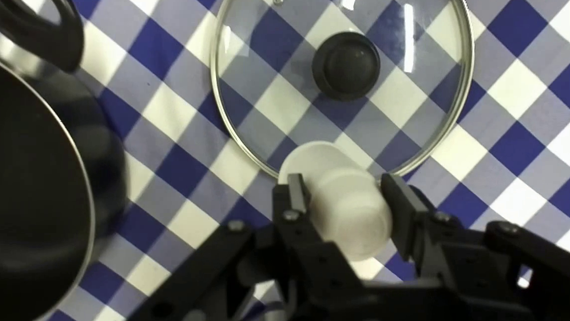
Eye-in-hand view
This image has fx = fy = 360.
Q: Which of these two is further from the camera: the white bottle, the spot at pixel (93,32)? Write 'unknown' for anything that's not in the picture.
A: The spot at pixel (93,32)
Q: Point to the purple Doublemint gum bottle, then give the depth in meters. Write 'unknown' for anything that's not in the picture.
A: unknown
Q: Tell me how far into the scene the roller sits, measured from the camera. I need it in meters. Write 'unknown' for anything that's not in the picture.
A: unknown
